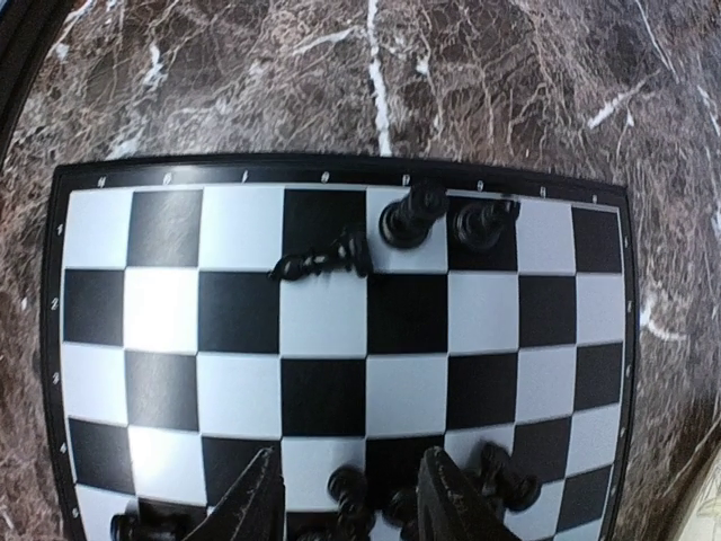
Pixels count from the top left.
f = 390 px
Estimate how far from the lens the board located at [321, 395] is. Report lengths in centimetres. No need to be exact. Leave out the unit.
14
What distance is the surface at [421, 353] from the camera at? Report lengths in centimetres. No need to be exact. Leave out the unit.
14
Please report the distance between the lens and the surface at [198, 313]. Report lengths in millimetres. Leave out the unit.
136
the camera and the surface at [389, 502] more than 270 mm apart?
No
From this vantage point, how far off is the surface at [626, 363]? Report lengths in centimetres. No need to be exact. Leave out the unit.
15
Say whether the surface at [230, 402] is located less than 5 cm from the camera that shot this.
No
